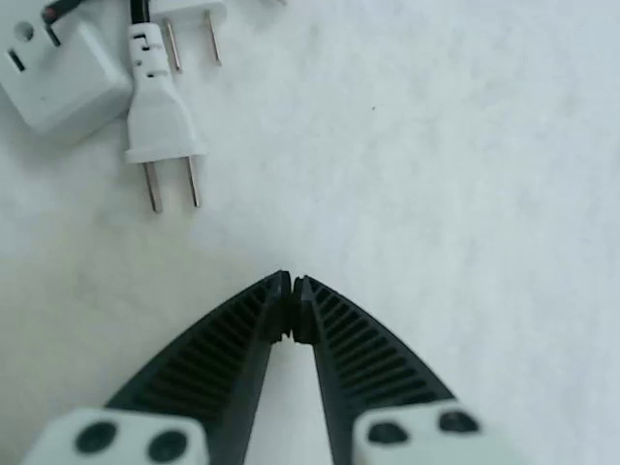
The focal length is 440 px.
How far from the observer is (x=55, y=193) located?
13.6 cm

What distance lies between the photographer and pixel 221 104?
141mm

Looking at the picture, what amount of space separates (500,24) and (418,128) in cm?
4.6

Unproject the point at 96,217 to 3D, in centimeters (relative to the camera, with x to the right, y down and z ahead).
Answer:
(-6.9, -0.5, 13.6)

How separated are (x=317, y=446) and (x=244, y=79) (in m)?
0.117

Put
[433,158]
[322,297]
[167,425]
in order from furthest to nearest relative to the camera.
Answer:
1. [433,158]
2. [322,297]
3. [167,425]

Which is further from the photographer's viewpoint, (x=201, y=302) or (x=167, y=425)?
(x=201, y=302)

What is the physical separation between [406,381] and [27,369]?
0.376 ft

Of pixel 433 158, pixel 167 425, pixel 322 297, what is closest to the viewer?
pixel 167 425

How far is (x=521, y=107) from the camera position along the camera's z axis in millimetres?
146

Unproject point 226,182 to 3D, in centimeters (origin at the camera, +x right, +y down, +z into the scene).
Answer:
(-3.0, -1.6, 13.9)

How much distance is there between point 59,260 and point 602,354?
0.173 meters

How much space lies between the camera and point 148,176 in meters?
0.137

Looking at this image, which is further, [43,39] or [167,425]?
[43,39]

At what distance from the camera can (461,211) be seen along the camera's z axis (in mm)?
142

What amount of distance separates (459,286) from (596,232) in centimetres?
4.9

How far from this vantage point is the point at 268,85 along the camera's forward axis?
142 millimetres

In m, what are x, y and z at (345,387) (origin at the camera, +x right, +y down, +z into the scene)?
(0.005, 0.031, 0.088)

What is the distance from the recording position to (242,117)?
0.141 metres

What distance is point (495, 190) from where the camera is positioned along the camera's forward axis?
143 mm

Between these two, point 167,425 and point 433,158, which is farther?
point 433,158

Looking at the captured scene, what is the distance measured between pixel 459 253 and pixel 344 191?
42mm

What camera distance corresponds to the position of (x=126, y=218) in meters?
0.137
